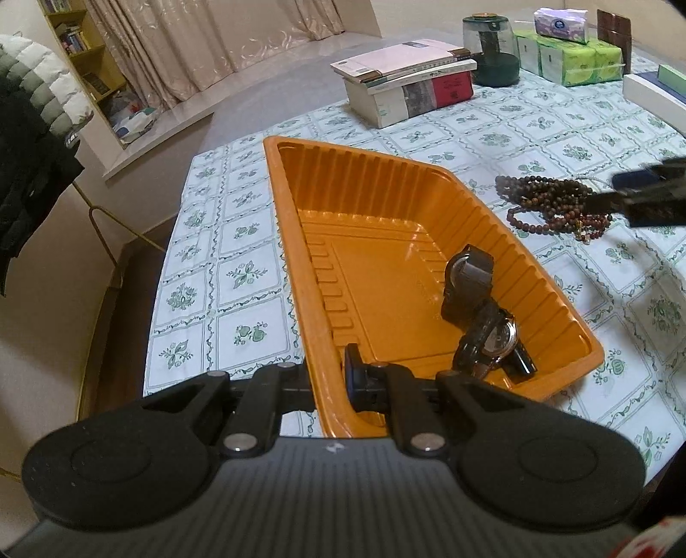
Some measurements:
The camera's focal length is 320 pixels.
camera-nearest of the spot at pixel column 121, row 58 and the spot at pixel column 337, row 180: the spot at pixel column 337, row 180
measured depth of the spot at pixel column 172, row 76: 1.52 metres
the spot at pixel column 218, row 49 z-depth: 1.51 metres
